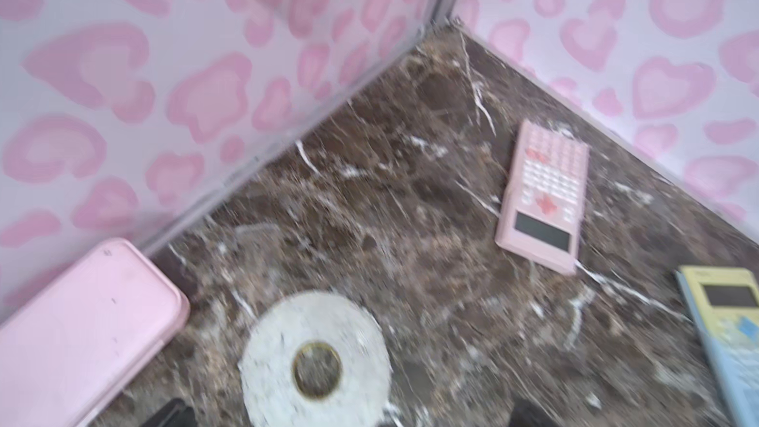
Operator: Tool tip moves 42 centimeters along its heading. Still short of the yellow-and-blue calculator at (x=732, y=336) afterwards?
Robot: No
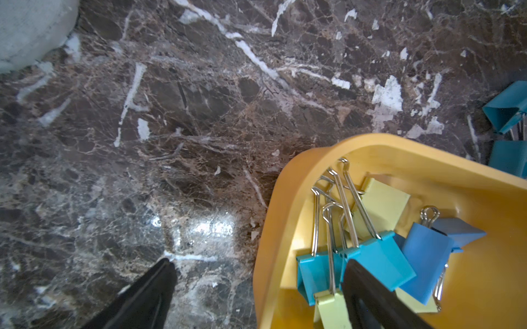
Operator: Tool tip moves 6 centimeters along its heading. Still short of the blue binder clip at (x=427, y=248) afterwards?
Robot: No
